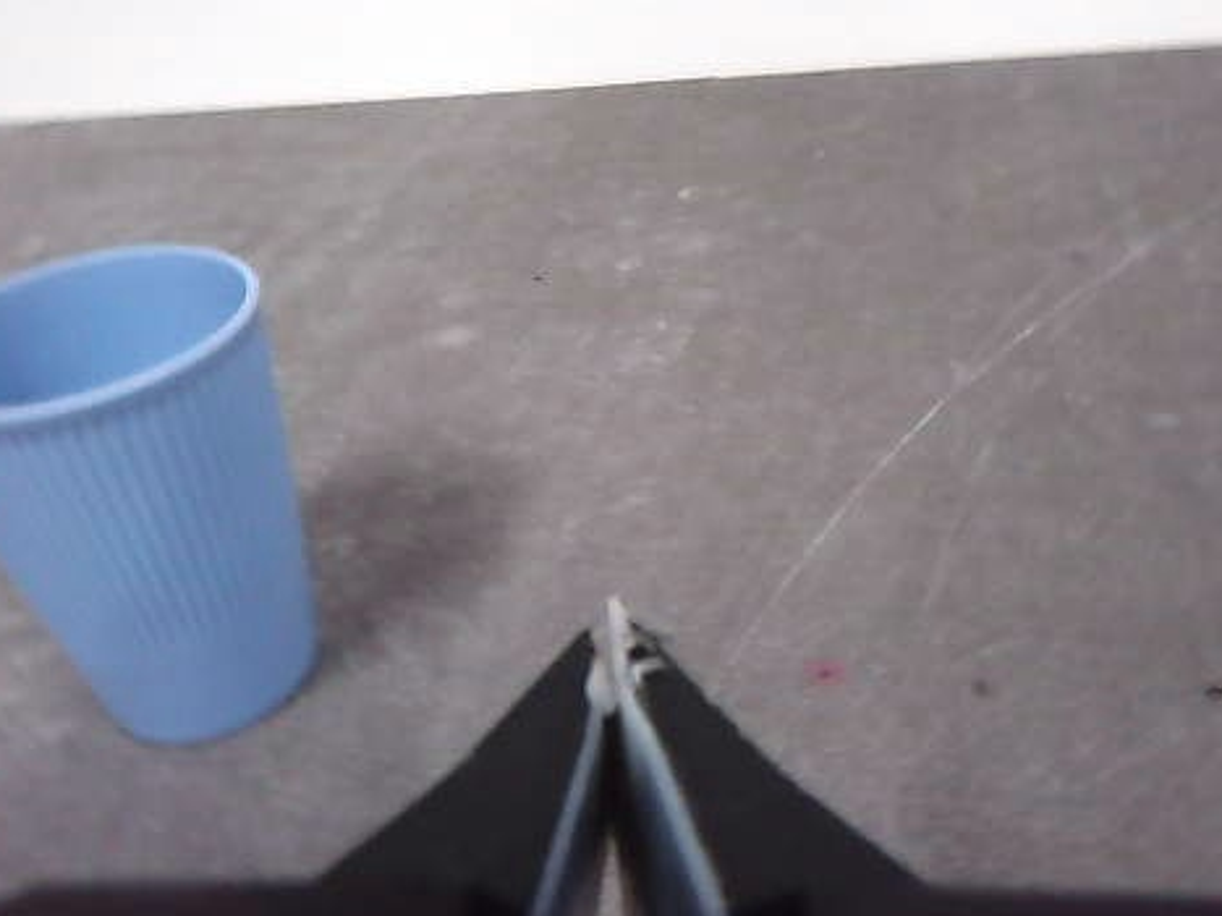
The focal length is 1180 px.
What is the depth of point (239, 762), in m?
0.30
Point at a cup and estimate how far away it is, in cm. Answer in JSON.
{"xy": [113, 477], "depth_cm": 24.6}
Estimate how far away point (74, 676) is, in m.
0.33
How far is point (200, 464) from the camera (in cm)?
25.6
